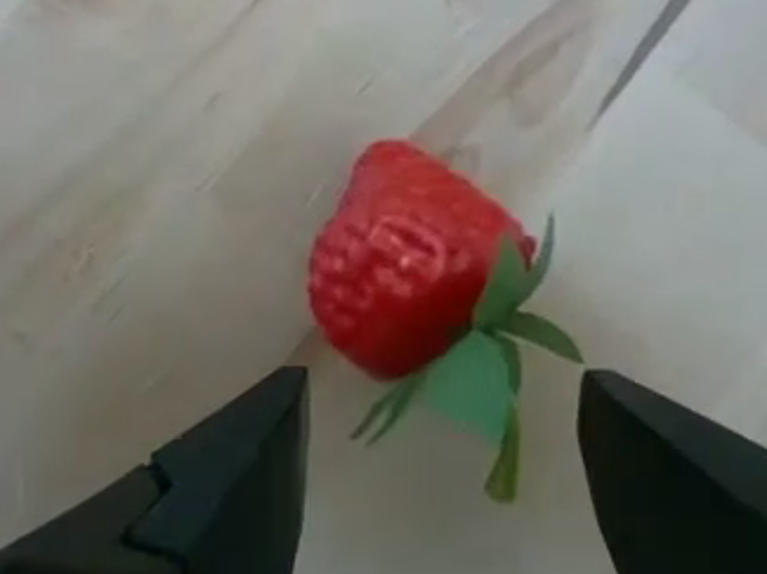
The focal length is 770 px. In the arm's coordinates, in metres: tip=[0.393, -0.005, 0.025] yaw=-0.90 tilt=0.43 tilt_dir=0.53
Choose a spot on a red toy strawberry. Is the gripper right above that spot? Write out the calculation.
Red toy strawberry: pixel (414, 284)
Where the gripper would land: (432, 391)
Offset right in the picture ≈ -0.006 m
Offset up in the picture ≈ 0.016 m
Picture right, in the arm's axes = (cos(yaw), sin(yaw)) = (cos(-0.90), sin(-0.90)) = (0.622, -0.783)
Picture up, in the arm's axes = (-sin(yaw), cos(yaw)) = (0.783, 0.622)
Move = offset right * picture right + offset up * picture up = -0.006 * (0.622, -0.783) + 0.016 * (0.783, 0.622) = (0.009, 0.015) m
Goal = tip + move = (0.393, -0.005) + (0.009, 0.015) = (0.402, 0.010) m
Distance to move = sqrt(0.009^2 + 0.015^2) = 0.017 m
Lined up (within 0.02 m)? 0.017 < 0.02, so yes
